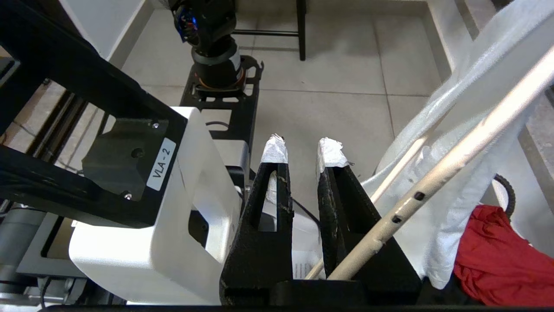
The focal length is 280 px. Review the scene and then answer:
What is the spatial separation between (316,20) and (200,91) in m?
1.205

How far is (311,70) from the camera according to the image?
1317 millimetres

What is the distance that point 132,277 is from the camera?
212 millimetres

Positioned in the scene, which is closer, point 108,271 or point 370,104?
point 108,271

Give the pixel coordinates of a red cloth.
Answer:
(493, 255)

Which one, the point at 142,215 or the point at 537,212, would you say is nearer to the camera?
the point at 142,215

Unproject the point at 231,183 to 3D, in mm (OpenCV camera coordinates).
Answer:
(-69, 37, 408)

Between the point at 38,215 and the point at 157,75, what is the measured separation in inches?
38.30

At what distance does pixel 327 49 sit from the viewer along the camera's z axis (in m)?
1.395

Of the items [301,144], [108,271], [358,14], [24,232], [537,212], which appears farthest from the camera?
[358,14]

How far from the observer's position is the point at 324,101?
1.215 meters

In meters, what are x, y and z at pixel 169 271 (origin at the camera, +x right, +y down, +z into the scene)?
(-0.083, 0.086, 0.214)

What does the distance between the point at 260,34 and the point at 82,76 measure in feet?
4.326

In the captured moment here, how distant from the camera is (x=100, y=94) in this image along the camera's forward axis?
198 mm

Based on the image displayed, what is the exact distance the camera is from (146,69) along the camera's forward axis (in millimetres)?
1368

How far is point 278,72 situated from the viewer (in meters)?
1.318

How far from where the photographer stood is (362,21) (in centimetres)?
152.1

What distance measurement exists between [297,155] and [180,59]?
2.677 ft
